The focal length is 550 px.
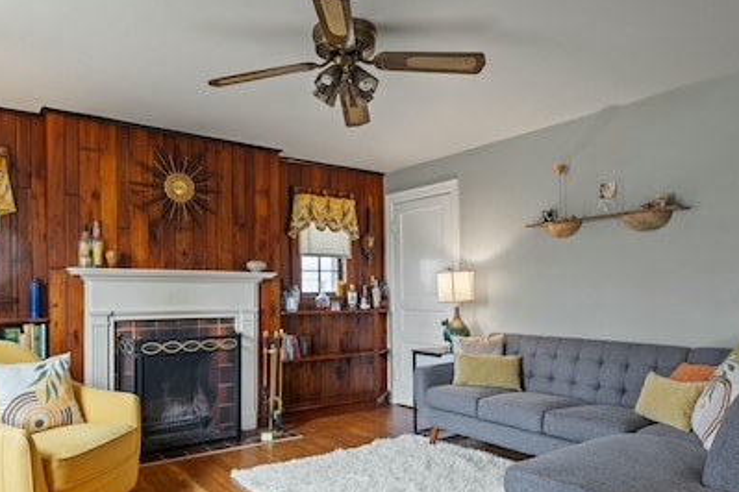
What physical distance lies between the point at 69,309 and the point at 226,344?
3.94 ft

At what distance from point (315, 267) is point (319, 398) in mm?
1364

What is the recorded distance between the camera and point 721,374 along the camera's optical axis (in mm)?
2734

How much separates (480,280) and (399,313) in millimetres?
1188

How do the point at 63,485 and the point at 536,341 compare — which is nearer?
the point at 63,485

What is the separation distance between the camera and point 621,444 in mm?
2459

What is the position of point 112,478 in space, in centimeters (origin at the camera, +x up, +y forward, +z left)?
(-126, 291, 139)

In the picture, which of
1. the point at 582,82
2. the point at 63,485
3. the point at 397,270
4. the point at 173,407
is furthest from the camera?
the point at 397,270

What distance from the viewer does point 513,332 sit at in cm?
471

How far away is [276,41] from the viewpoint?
3.01m

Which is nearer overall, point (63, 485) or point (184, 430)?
point (63, 485)

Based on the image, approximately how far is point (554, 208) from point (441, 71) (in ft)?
7.43

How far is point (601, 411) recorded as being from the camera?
132 inches

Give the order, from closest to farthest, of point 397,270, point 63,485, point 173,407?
point 63,485
point 173,407
point 397,270

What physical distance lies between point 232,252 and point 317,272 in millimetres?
1147

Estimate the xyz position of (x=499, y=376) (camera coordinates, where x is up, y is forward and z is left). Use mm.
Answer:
(-993, 4111, -981)

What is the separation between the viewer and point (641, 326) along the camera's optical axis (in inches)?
151

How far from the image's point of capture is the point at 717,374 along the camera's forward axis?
2759mm

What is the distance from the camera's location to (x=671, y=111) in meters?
3.76

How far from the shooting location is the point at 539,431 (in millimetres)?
3385

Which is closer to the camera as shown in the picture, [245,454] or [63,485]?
[63,485]

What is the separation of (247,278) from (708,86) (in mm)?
3645

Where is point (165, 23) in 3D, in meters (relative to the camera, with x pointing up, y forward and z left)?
(1.09, 2.82, 1.00)
